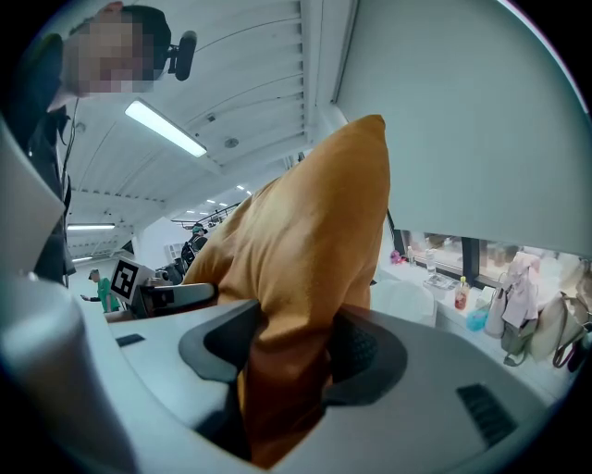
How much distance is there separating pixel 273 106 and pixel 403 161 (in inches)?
73.06

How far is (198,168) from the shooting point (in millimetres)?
2330

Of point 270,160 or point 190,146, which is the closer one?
point 190,146

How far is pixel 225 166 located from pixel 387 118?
9.676 ft

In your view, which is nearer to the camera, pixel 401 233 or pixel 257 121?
pixel 401 233

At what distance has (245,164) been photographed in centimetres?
264.7

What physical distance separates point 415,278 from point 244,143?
3121mm

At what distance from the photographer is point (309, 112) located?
67.36 inches

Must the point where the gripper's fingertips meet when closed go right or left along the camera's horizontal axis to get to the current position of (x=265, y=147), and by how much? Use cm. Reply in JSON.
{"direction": "left", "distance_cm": 59.2}

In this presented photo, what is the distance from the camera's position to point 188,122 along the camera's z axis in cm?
125.6

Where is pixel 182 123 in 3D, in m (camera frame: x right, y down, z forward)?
(-1.440, -1.435, 1.219)

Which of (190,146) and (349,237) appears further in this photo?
(190,146)

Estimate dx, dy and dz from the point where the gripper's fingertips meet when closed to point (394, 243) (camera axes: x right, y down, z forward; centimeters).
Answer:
(122.6, 6.2, 137.3)

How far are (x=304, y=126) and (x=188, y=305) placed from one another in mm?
2872

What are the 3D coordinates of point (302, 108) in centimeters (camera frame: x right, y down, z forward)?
(14.2, -201.2, 178.5)

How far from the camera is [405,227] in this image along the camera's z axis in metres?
1.204

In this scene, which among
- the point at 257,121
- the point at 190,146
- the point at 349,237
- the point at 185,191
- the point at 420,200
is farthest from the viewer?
the point at 185,191

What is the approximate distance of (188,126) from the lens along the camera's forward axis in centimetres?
131.1

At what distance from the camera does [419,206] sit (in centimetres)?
92.0

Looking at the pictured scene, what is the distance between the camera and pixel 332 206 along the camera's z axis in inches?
3.41

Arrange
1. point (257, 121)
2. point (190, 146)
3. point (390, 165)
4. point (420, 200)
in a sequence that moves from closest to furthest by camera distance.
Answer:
point (420, 200), point (390, 165), point (190, 146), point (257, 121)

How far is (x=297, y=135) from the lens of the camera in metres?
2.534

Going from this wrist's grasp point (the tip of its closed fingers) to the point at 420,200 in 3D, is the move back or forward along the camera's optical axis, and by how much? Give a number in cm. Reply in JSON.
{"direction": "forward", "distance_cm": 77.7}

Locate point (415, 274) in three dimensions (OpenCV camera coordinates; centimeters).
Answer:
(115.6, 38.1, 105.1)

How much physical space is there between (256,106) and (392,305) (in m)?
2.750

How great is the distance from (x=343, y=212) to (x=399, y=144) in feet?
4.399

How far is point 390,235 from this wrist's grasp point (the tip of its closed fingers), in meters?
1.811
